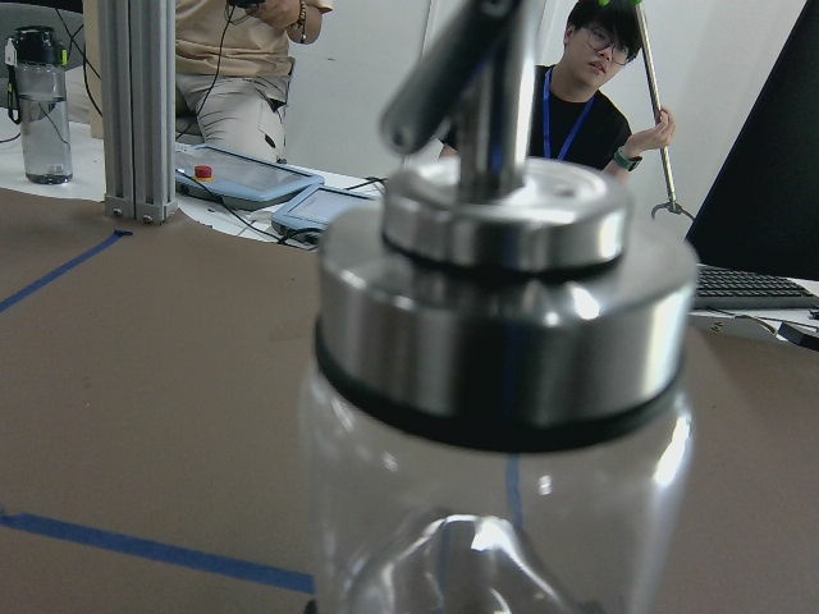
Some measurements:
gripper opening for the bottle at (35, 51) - 0.087 m.
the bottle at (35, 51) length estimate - 0.239 m.
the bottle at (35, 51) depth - 0.886 m.
